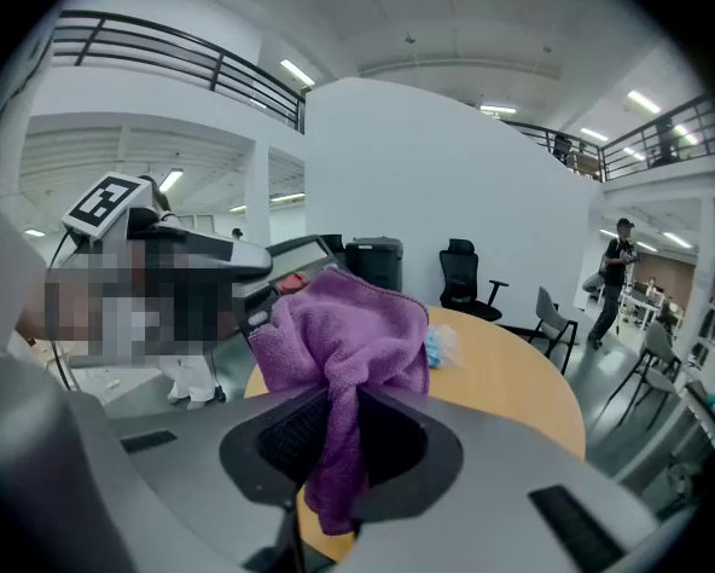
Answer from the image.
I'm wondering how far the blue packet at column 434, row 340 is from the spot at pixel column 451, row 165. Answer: approx. 2.15 meters
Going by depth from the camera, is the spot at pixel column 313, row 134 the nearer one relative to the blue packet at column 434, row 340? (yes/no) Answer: no
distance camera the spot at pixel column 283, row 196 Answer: approx. 4.26 meters
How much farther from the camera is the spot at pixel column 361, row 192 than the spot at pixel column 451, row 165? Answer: approx. 0.47 meters
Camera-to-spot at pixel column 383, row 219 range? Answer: approx. 2.23 meters
